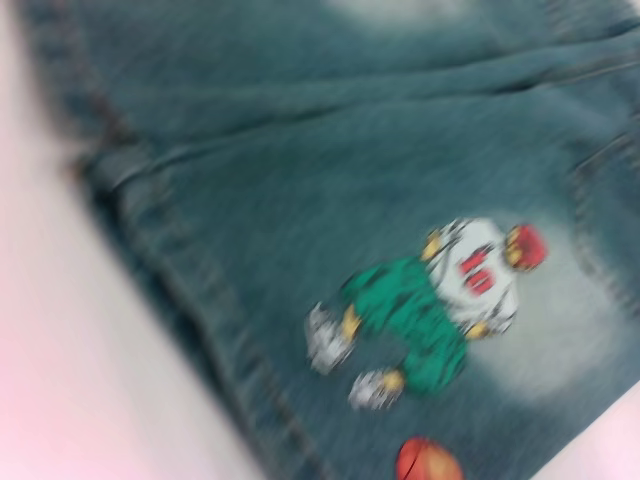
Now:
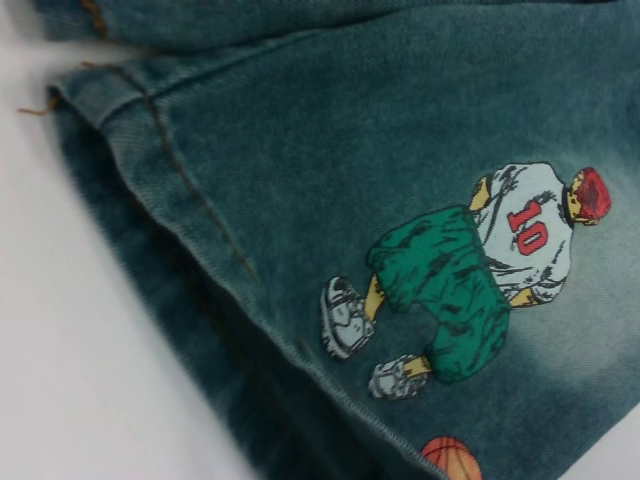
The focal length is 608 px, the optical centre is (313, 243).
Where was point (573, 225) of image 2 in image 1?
[516, 270]
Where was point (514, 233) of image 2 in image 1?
[464, 277]
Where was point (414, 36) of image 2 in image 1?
[360, 122]
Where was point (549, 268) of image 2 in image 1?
[499, 306]
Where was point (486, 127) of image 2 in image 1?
[430, 192]
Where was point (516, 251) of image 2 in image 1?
[468, 292]
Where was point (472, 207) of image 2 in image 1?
[424, 256]
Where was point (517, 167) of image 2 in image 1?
[460, 223]
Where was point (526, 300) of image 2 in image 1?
[482, 330]
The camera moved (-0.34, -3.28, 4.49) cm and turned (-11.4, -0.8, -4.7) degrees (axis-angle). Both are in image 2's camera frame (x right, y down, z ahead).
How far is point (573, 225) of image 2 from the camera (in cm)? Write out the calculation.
Match in image 1: (516, 270)
Lens distortion: small
Corrected for the turn = (516, 270) rotated by (11.4, 0.8, 4.7) degrees = (529, 165)
Disparity in y = 165 - 225 = -60 px
Pixels from centre = 165 - 243 = -78 px
Depth = (focal length * move down - pixels from centre * move ahead) / disparity = (608 * (-3.28) - (-78) * 4.49) / (-60) = (-1994.24 - (-350.22)) / (-60) = -1644.02 / (-60) = 27.4 cm
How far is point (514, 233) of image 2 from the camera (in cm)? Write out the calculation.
Match in image 1: (464, 277)
Lens distortion: small
Corrected for the turn = (464, 277) rotated by (11.4, 0.8, 4.7) degrees = (476, 168)
Disparity in y = 168 - 233 = -65 px
Pixels from centre = 168 - 243 = -75 px
Depth = (focal length * move down - pixels from centre * move ahead) / disparity = (608 * (-3.28) - (-75) * 4.49) / (-65) = (-1994.24 - (-336.75)) / (-65) = -1657.49 / (-65) = 25.5 cm
